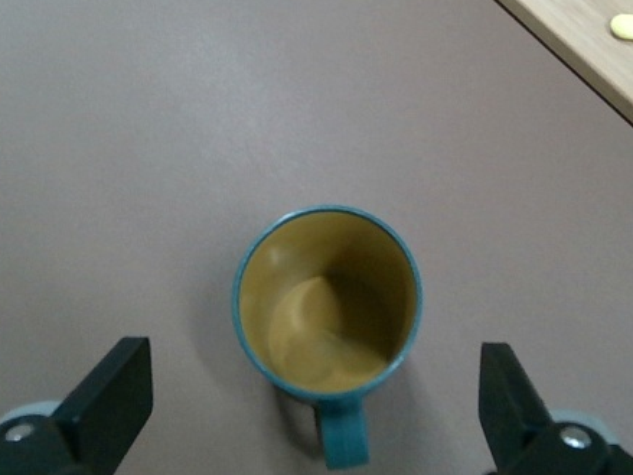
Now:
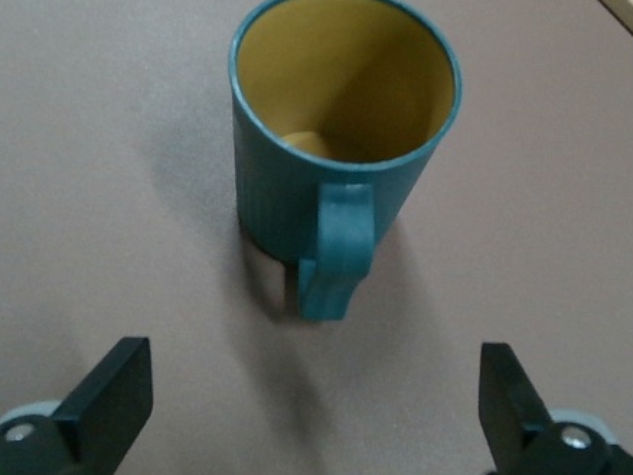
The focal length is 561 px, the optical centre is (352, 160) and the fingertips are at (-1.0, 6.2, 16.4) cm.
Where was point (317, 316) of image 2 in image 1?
[342, 463]
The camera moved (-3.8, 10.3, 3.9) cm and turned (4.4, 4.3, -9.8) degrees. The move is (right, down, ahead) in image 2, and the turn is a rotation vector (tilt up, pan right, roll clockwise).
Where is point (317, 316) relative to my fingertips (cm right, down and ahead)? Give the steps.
Same point in image 1: (342, 463)
Lens distortion: small
With the camera's turn undone = (342, 463) rotated by (-4.4, -4.3, 9.8) degrees = (240, 513)
Disparity in y = 513 - 316 = 197 px
Pixels from centre = 513 - 160 = 353 px
Depth = (focal length * move down - pixels from centre * move ahead) / disparity = (561 * 10.3 - 353 * 3.9) / 197 = (5778.3 - 1376.7) / 197 = 4401.6 / 197 = 22.3 cm
Right of the camera = (x - centre x) * depth / focal length = (317 - 352) * 22.3 / 561 = -1.4 cm
Down from the camera = (y - centre y) * depth / focal length = (316 - 160) * 22.3 / 561 = 6.2 cm
From the fingertips = (right, down, depth) - fingertips = (-1.4, 6.2, 22.3) - (-1.0, 6.2, 16.4) = (-0.4, 0.0, 5.9) cm
Would closing now pinch that exact spot? no
